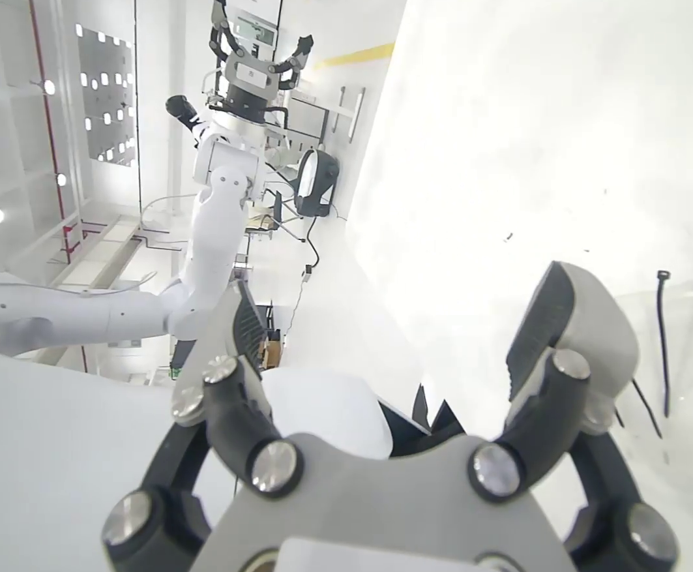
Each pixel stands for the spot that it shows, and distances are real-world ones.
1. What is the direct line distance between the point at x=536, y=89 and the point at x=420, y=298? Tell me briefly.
About 0.28 m, straight-line.
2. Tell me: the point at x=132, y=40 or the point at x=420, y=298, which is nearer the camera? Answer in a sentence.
The nearer one is the point at x=420, y=298.
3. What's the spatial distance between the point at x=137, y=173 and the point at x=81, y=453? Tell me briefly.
~7.16 m
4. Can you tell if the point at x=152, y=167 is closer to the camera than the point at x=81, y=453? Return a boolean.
False
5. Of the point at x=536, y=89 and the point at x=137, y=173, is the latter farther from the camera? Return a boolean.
True
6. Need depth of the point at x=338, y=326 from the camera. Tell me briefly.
Maybe 2.70 m.
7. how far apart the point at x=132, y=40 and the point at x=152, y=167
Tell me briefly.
Around 2.08 m, point to point.
